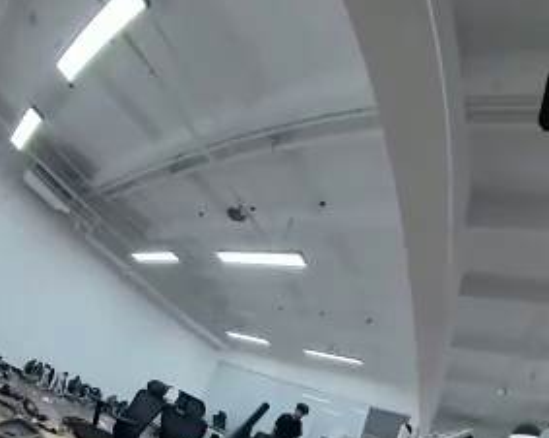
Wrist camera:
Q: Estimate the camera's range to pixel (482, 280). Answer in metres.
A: 3.386 m or so.
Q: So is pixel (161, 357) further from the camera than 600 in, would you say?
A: Nope
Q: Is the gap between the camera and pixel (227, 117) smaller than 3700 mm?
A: Yep
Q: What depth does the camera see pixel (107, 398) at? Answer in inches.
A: I'd estimate 186.5 in.
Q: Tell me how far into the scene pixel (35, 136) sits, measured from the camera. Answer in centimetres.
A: It's about 412.6 cm away.
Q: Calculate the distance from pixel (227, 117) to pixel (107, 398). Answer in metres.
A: It's about 5.718 m.
